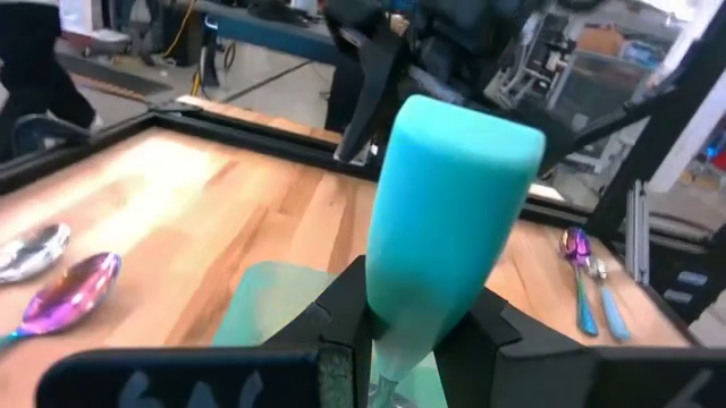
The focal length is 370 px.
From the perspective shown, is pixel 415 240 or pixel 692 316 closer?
pixel 415 240

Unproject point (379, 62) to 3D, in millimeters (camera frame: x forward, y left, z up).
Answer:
(239, -9, 94)

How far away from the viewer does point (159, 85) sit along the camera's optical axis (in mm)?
3173

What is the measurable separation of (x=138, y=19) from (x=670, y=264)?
14.602 feet

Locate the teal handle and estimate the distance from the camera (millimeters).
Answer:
(422, 297), 69 millimeters

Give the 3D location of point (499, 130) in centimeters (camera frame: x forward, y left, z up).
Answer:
(5.5, -2.0, 1.2)

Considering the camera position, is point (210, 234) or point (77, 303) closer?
point (77, 303)

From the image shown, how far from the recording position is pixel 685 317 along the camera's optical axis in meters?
0.62

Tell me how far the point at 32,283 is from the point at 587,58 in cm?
298.6

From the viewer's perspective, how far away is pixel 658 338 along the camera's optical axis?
0.40 metres

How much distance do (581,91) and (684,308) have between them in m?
2.31

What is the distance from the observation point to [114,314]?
26.7 centimetres

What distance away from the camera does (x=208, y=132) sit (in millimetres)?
558

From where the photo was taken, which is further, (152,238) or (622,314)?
(622,314)

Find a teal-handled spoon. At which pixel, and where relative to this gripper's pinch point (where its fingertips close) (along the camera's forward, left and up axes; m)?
(454, 193), offset (-0.055, -0.003, 0.021)

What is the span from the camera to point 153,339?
0.846 feet

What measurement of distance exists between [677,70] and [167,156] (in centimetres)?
68.1

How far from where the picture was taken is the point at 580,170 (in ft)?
7.87

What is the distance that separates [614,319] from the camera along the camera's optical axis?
1.302 feet
